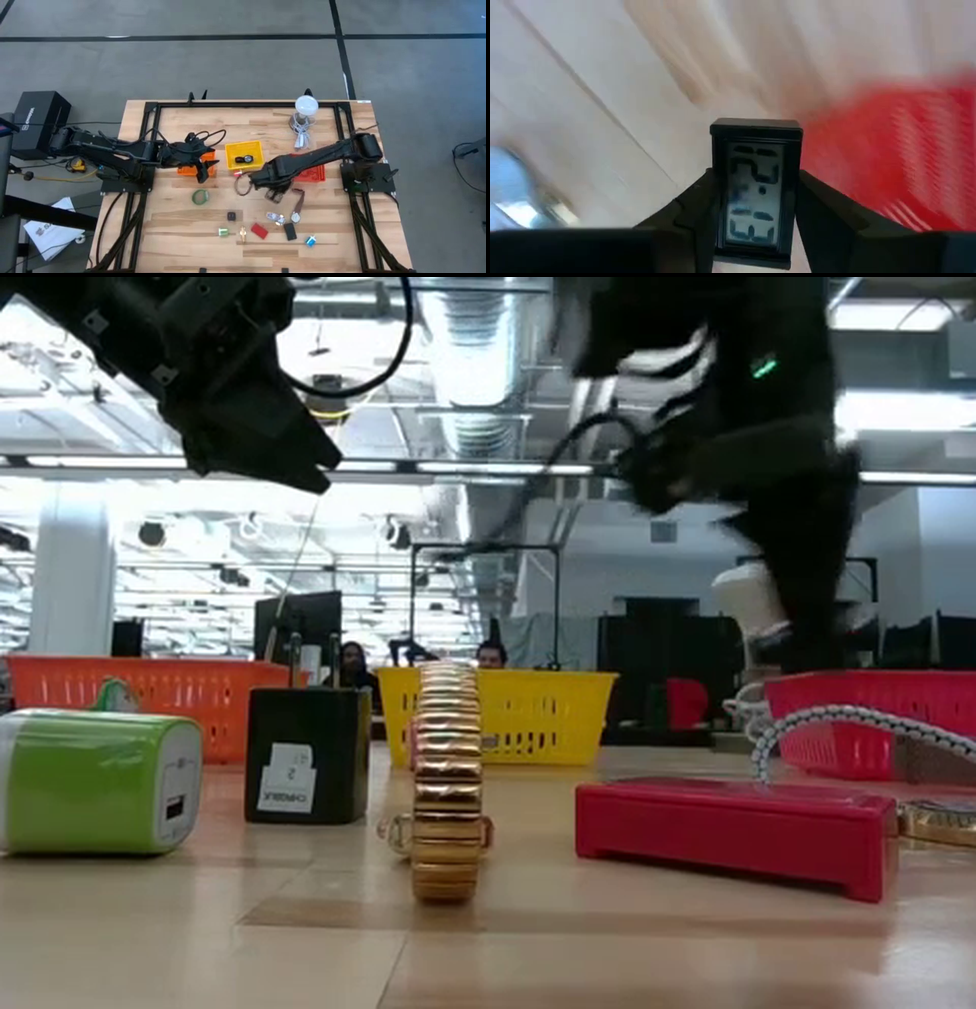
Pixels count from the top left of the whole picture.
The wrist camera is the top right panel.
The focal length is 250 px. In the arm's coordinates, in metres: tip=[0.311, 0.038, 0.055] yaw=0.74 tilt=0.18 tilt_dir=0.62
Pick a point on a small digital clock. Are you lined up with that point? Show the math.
Small digital clock: pixel (755, 193)
Where the gripper would land: (757, 180)
Gap right in the image ≈ -0.004 m
Gap up in the image ≈ 0.001 m
Image right, in the arm's axes = (cos(yaw), sin(yaw)) = (cos(0.74), sin(0.74)) = (0.738, 0.674)
Image up, in the arm's axes = (-sin(yaw), cos(yaw)) = (-0.674, 0.738)
Move = gap right · image right + gap up · image up = -0.004 · (0.738, 0.674) + 0.001 · (-0.674, 0.738) = (-0.004, -0.002) m
Goal = tip + move = (0.311, 0.038) + (-0.004, -0.002) = (0.307, 0.036) m
Length of the move = √((-0.004)² + (-0.002)²) = 0.004 m
Lined up (within 0.02 m)? 0.004 < 0.02, so yes
